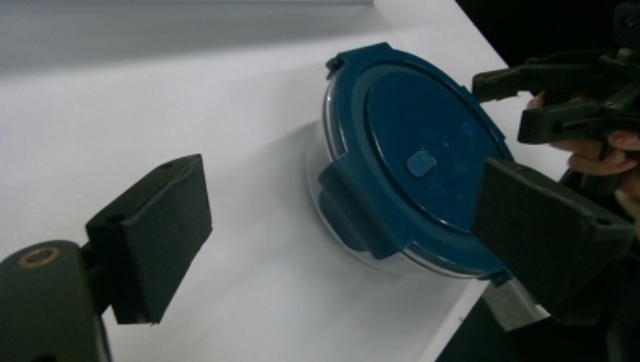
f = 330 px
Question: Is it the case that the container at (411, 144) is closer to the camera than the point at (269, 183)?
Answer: yes

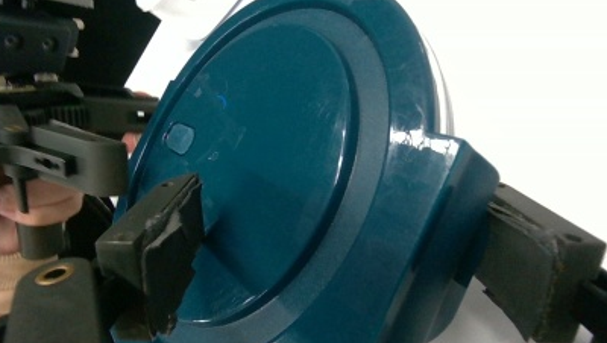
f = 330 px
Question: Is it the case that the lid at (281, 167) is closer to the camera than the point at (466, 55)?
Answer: yes

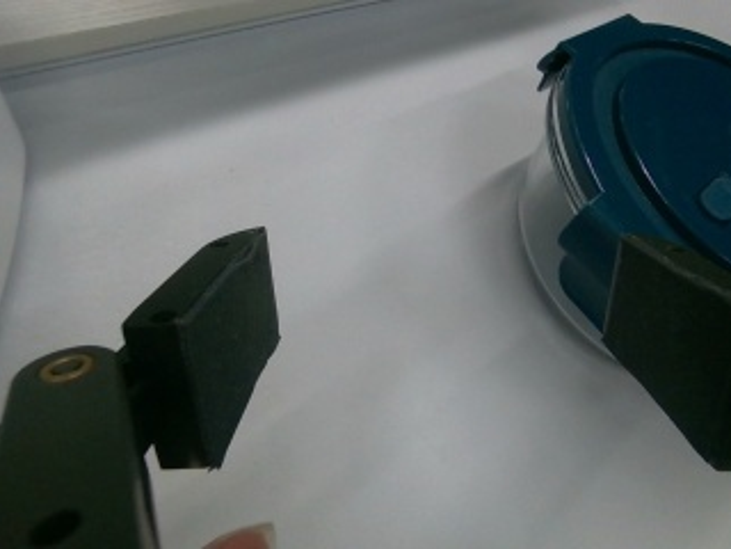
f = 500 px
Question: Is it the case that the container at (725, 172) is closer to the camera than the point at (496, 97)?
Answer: yes

